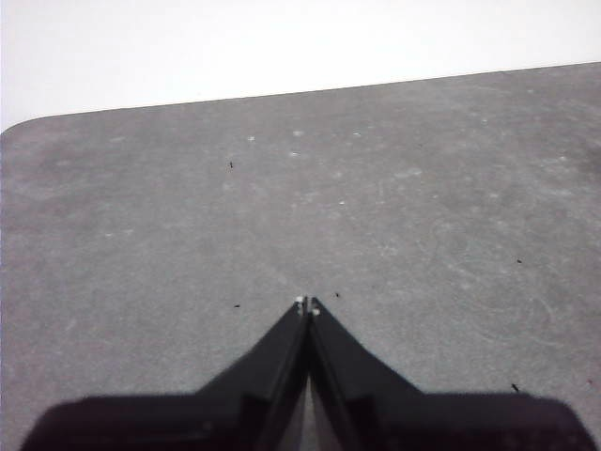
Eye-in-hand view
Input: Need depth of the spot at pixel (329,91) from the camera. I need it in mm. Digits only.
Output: 754
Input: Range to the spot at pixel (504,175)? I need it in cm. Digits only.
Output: 45.9
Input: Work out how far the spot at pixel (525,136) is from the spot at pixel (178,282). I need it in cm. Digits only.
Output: 46.0
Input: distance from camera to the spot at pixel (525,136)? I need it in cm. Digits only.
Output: 54.4
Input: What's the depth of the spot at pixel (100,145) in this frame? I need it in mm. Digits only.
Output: 583
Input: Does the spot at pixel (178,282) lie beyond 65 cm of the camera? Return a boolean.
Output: false
